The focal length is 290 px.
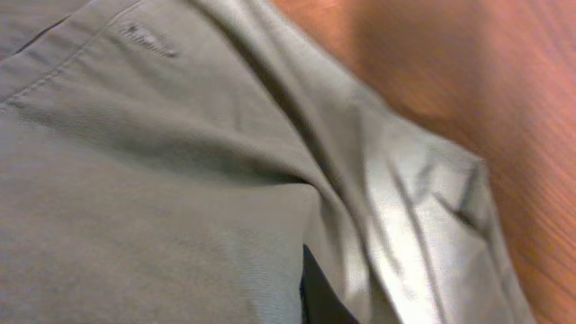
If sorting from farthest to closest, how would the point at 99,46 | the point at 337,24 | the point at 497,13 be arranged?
the point at 497,13
the point at 337,24
the point at 99,46

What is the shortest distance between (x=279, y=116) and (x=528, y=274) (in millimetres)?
266

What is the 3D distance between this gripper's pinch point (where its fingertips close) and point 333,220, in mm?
120

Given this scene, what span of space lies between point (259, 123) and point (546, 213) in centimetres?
26.8

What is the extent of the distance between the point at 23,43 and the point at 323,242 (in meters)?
0.229

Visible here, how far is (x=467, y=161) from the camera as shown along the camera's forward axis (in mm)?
238

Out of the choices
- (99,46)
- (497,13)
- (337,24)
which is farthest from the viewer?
(497,13)

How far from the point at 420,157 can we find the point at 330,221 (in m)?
0.090

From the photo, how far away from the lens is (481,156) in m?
0.241

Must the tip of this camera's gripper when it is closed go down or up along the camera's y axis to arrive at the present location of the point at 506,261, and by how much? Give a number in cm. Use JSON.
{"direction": "down", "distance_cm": 5.3}

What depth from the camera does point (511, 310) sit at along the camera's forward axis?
25.2 cm

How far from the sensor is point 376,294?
0.223 meters

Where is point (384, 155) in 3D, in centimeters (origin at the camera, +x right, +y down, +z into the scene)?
(7.6, -0.4, 22.3)

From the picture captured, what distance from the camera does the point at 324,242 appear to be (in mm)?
208

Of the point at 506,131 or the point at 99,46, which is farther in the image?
the point at 506,131

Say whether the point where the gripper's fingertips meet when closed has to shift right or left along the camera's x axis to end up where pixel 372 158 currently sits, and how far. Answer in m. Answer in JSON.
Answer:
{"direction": "right", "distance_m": 0.066}

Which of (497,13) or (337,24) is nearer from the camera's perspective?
(337,24)

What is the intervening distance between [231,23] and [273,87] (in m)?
0.051

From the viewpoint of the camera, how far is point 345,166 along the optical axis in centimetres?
21.5

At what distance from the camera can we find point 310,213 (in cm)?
19.9

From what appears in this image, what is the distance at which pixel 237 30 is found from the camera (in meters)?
0.198

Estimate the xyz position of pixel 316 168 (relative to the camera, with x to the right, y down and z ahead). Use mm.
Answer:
(22, 6, 207)

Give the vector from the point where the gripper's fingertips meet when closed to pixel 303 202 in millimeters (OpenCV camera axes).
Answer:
(13, -6, 102)

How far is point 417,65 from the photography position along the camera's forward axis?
8.83 inches

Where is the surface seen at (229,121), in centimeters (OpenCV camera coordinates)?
(-3.8, -2.6, 19.7)

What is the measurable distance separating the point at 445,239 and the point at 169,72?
242 millimetres

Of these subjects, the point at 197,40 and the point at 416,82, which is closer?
the point at 197,40
